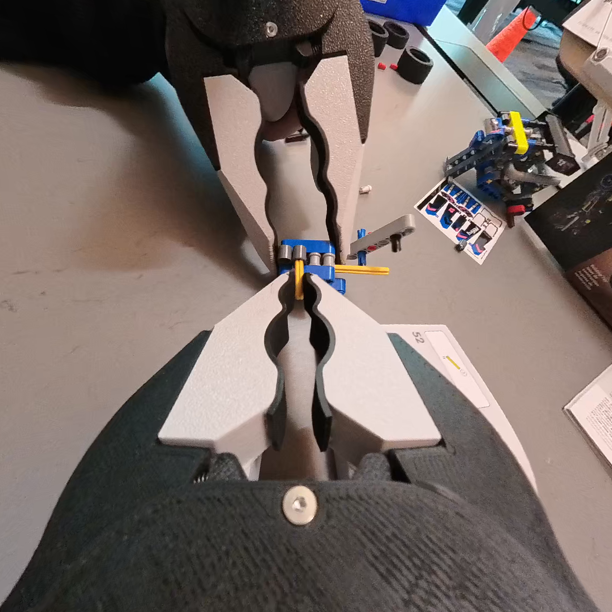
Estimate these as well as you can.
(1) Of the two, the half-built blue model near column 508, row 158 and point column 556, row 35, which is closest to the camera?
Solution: The half-built blue model near column 508, row 158.
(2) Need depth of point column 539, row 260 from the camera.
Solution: Approximately 29.3 cm.
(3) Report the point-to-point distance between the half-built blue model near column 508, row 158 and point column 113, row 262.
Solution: Approximately 34.5 cm.
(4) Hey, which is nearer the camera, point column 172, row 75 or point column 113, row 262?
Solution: Point column 172, row 75.
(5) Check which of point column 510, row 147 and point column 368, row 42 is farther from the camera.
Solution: Point column 510, row 147.
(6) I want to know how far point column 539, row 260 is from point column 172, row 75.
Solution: Approximately 34.0 cm.
